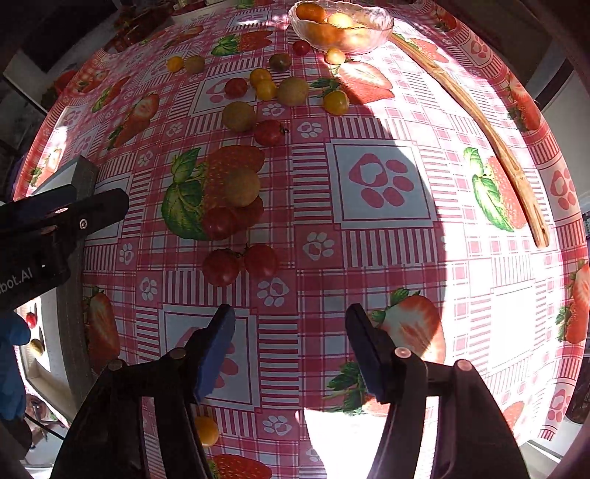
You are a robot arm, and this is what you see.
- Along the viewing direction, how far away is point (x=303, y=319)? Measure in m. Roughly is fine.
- ~0.13 m
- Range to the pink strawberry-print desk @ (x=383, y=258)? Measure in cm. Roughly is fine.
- ~14 cm
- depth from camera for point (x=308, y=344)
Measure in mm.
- ~131 mm
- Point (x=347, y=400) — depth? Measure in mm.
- ~121 mm
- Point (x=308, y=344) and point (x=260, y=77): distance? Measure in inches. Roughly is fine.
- ~9 in
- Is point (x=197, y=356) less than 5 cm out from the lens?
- nope
